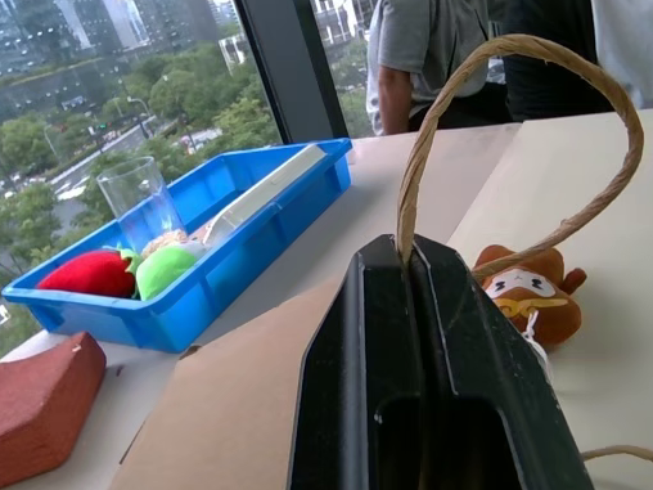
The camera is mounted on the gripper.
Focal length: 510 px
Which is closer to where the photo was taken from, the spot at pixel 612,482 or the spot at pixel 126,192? The spot at pixel 612,482
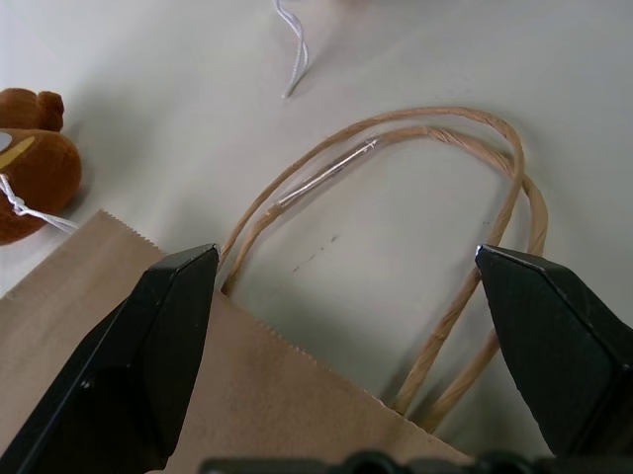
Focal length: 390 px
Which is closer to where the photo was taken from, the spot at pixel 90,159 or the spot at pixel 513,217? The spot at pixel 513,217
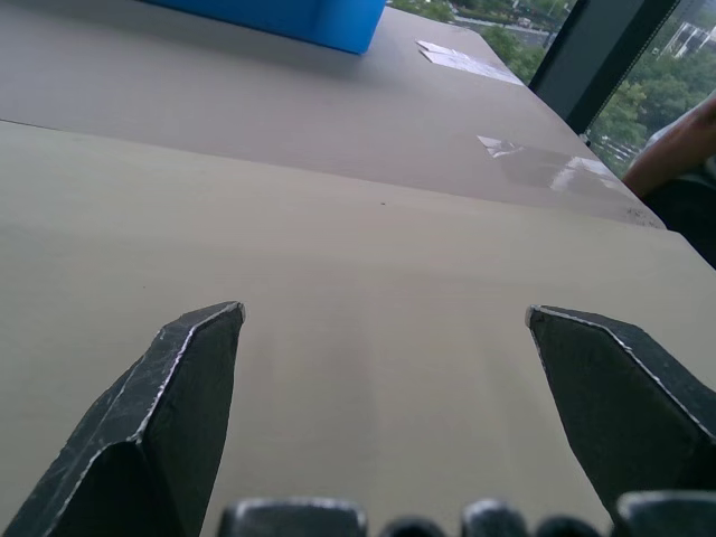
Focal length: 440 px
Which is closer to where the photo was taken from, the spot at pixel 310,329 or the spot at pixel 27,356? The spot at pixel 27,356
